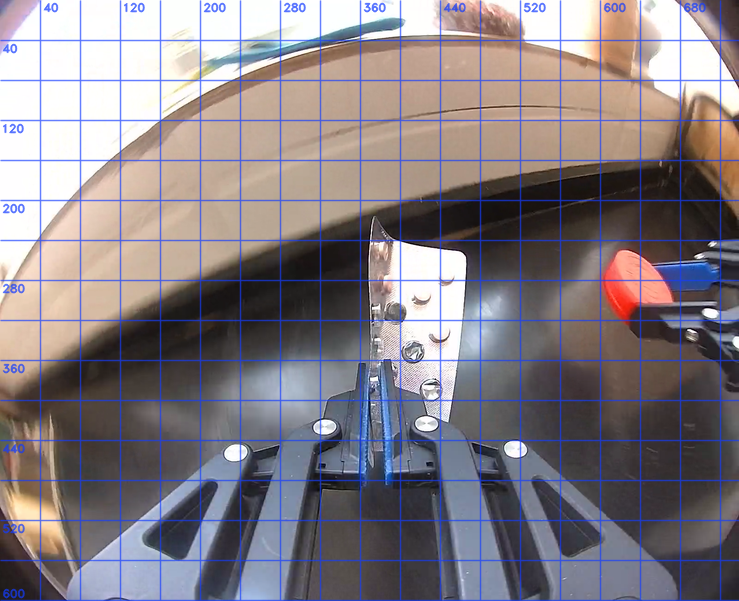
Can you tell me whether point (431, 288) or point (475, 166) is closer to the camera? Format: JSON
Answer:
{"value": "point (431, 288)"}
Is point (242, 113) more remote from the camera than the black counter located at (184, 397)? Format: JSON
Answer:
{"value": false}
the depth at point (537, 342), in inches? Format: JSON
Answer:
{"value_in": 7.5}
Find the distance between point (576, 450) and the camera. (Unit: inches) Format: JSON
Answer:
{"value_in": 5.5}
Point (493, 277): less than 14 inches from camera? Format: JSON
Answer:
{"value": true}
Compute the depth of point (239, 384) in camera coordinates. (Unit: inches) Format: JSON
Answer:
{"value_in": 8.1}
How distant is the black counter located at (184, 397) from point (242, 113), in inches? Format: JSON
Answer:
{"value_in": 9.0}
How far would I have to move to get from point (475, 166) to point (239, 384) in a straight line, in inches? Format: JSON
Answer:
{"value_in": 10.1}
